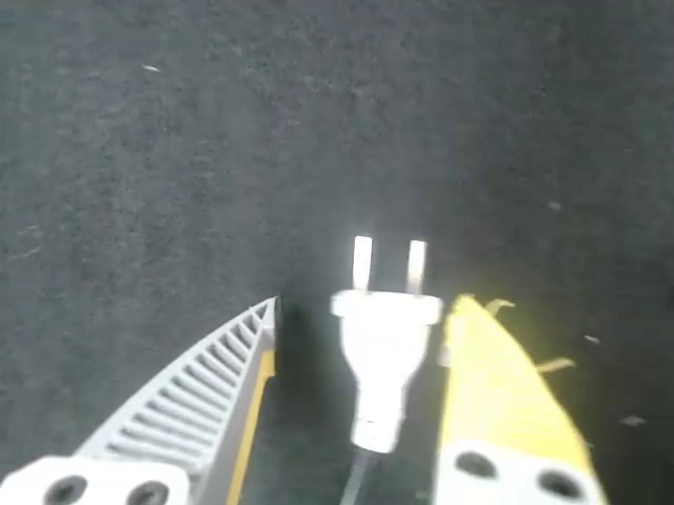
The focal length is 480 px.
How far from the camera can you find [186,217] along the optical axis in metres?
0.117

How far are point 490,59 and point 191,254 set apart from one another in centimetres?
8.6

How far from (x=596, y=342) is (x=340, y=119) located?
0.260 feet

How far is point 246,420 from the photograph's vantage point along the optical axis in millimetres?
96

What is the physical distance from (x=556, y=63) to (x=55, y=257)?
5.12 inches

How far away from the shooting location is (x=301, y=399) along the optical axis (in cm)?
11.3

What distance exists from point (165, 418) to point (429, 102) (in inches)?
3.53

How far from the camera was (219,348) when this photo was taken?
4.07 inches

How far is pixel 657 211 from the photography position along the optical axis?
0.367ft

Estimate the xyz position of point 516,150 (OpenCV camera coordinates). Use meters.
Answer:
(0.045, -0.023, 0.114)

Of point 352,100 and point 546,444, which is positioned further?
point 352,100

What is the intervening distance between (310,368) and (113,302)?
0.050 meters

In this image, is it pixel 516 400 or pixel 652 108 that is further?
pixel 652 108

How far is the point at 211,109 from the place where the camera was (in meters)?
0.118

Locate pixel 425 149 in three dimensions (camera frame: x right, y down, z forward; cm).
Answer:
(2.4, -2.3, 11.5)

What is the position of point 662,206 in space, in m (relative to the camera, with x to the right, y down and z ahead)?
(0.079, -0.009, 0.112)

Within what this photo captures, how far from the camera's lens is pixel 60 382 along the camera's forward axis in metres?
0.115

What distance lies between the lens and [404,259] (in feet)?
0.374

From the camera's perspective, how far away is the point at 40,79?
12.1 centimetres

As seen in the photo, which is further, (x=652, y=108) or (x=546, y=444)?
(x=652, y=108)

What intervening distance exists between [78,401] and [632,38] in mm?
159
